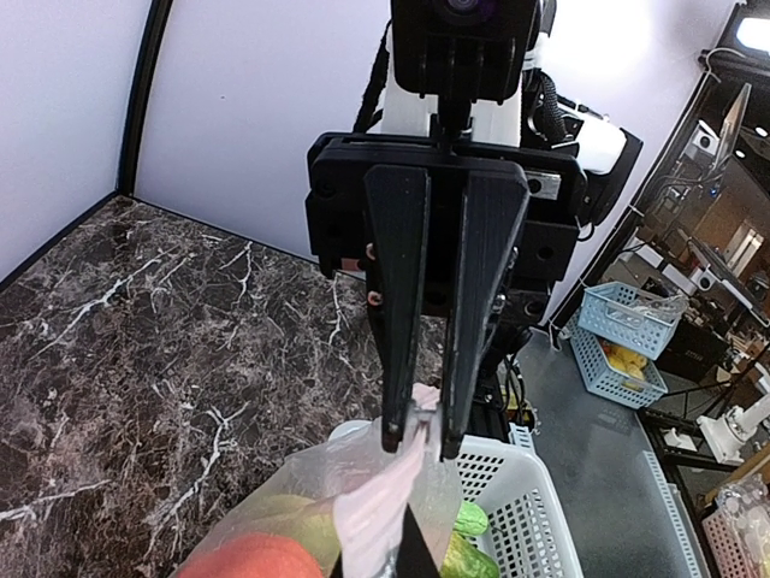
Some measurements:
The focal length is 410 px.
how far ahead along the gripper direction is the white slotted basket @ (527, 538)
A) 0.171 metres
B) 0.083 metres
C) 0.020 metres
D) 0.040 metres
A
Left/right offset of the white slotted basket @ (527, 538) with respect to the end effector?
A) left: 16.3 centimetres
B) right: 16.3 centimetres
B
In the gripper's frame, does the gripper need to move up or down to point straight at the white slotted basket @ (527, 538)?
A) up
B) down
B
